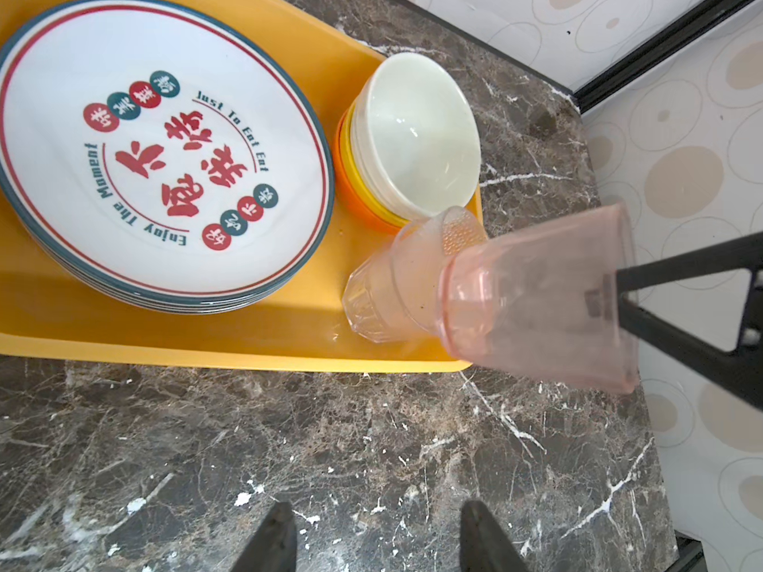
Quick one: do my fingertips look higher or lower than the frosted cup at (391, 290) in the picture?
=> lower
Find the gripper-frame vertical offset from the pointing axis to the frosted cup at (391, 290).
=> down 2.3 cm
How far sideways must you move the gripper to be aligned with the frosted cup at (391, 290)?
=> right 1.3 cm
